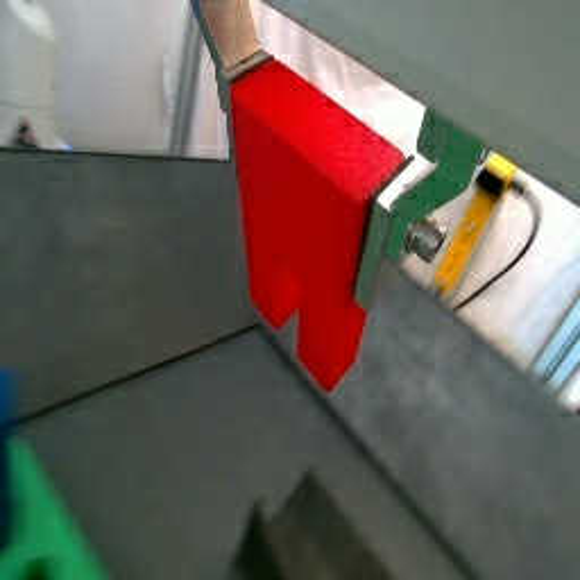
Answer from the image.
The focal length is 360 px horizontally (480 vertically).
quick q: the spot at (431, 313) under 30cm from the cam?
Nope.

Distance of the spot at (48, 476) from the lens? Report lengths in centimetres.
33.3cm.

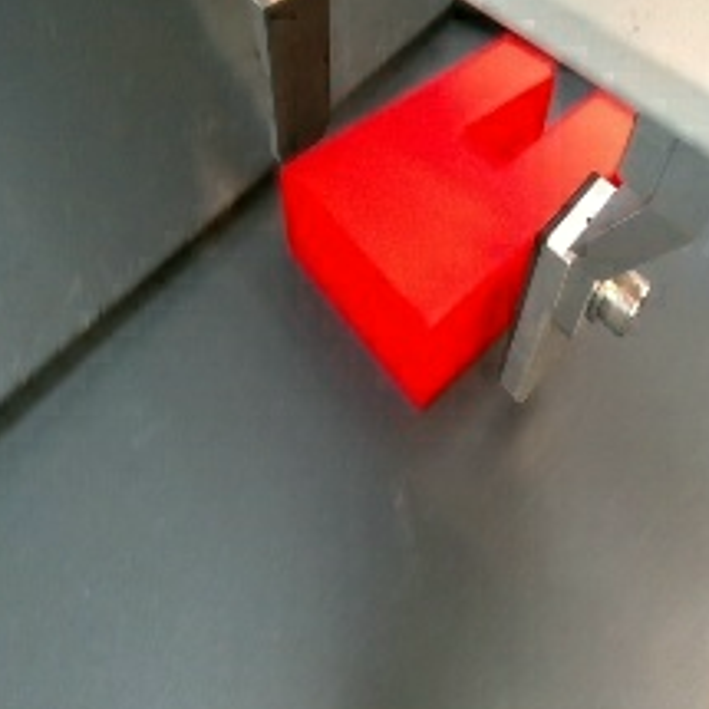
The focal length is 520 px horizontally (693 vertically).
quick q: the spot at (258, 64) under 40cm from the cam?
Yep.

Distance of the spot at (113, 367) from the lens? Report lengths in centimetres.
14.5cm.

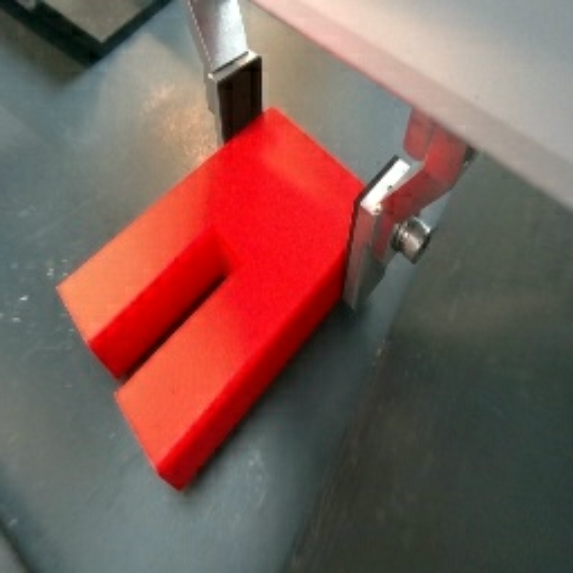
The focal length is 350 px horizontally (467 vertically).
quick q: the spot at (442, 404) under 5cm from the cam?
Nope.

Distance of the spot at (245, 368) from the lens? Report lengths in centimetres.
11.7cm.

